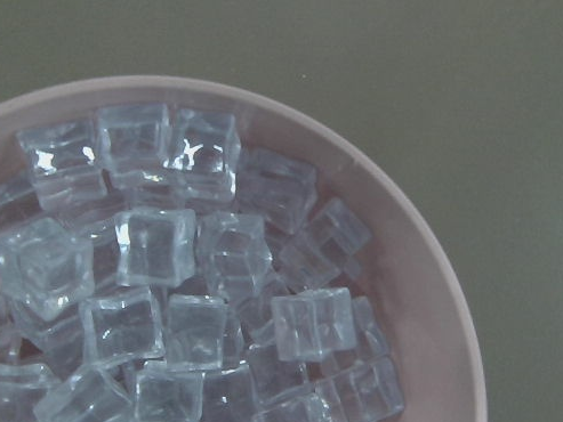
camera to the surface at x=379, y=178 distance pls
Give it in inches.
6.4in

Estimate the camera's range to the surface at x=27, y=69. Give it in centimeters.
25.2cm

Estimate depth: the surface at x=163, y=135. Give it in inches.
6.7in

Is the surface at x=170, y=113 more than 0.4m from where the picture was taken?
No

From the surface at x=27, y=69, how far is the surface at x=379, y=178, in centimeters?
18.3cm

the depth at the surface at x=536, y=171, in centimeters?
26.6cm

